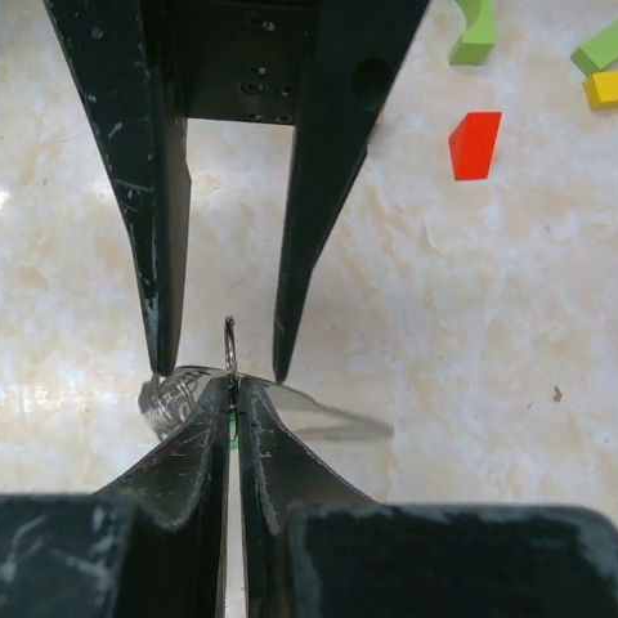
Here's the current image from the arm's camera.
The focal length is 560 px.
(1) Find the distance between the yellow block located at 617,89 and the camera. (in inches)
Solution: approximately 16.4 in
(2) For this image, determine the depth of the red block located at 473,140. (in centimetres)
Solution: approximately 39.2 cm
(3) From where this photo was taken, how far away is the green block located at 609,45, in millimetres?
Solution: approximately 425 mm
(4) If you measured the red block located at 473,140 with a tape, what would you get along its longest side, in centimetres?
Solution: approximately 4.7 cm
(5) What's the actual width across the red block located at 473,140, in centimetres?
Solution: approximately 3.2 cm
